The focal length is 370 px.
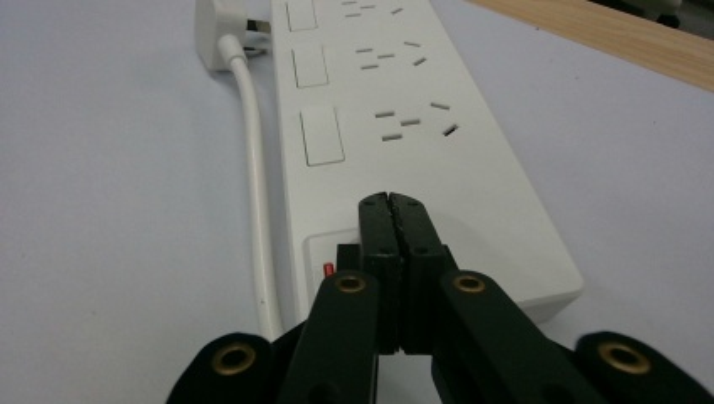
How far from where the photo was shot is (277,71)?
0.541ft

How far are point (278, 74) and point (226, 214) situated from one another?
66 mm

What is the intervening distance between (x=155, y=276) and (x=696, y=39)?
35.6 centimetres

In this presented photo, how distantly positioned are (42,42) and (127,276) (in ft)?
0.620

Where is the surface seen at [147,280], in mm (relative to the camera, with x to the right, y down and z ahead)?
(-78, 29, 135)

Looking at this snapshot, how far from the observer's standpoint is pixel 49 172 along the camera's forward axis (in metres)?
0.166

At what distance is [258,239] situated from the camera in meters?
0.132

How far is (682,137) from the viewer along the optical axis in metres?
0.171

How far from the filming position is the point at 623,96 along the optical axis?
187 millimetres

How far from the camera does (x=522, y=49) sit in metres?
0.211

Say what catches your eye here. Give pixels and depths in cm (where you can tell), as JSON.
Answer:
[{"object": "cable", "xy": [256, 194]}, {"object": "white power strip", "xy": [404, 108], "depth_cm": 14.8}]

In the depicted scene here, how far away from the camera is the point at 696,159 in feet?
0.536

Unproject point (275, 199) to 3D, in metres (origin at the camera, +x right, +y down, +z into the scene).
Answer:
(-0.034, -0.001, 0.154)

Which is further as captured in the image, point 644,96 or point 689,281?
point 644,96

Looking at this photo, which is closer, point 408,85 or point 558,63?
point 408,85

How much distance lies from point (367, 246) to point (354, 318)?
0.020 meters

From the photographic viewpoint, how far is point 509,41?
0.215 meters

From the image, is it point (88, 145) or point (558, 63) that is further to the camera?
point (558, 63)
